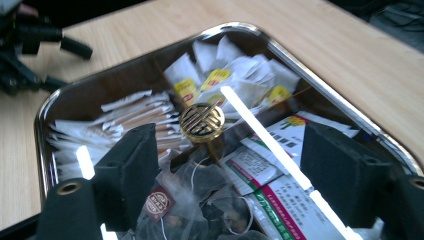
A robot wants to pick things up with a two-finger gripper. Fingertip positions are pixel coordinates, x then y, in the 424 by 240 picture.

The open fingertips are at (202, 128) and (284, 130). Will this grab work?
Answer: No

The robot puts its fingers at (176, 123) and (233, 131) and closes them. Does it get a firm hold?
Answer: Yes

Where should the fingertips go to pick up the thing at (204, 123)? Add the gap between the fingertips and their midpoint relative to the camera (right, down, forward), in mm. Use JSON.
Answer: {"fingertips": [[168, 138], [235, 135]], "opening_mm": 55, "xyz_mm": [-8, 14, 180]}

